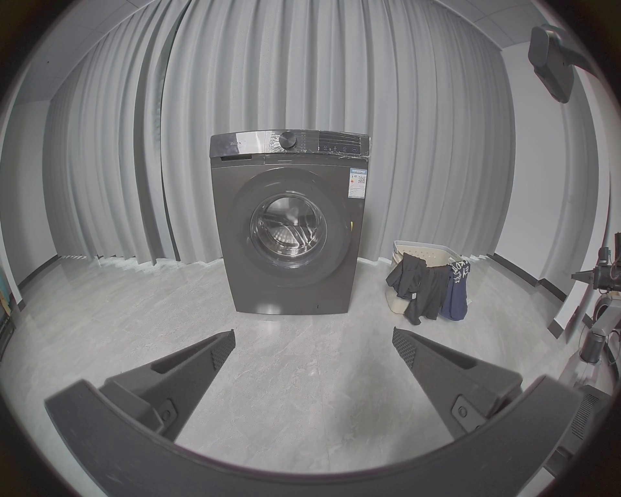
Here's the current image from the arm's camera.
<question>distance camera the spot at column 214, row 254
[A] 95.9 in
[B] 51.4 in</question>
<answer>B</answer>
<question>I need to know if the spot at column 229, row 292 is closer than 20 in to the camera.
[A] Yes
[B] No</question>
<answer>B</answer>
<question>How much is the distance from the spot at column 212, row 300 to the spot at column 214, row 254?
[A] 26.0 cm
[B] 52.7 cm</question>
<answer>B</answer>
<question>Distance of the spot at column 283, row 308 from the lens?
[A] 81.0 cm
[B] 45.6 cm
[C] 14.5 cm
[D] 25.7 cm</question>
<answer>A</answer>
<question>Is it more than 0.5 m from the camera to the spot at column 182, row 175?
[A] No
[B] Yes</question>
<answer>B</answer>
